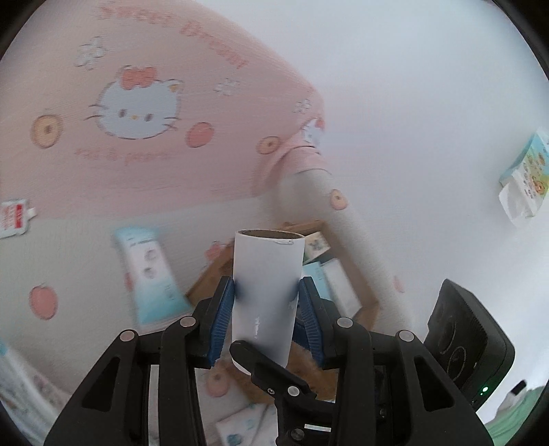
The distance from the camera to the surface at x=365, y=147 is 0.552 metres.
The distance from the camera to the surface at x=397, y=180 is 0.514 metres.
The distance from the camera to the pale blue wipes pack located at x=149, y=277 is 0.291 metres.
The distance from the camera to the surface at x=220, y=170 is 0.523 metres.
The distance from the camera to the surface at x=276, y=62 is 0.391 metres.
